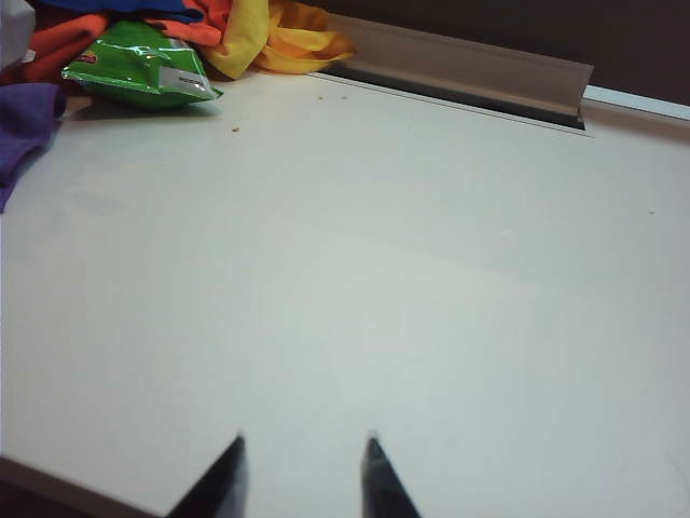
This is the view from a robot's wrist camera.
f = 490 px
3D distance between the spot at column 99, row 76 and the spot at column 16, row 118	80 millimetres.
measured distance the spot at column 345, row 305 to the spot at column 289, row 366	59 millimetres.
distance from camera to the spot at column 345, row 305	305 millimetres.
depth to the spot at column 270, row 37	633 millimetres.
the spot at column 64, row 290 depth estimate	286 millimetres.
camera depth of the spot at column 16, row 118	398 millimetres.
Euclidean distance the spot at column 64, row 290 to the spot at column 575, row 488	290 millimetres.
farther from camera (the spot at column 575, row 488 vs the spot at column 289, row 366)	The spot at column 289, row 366.
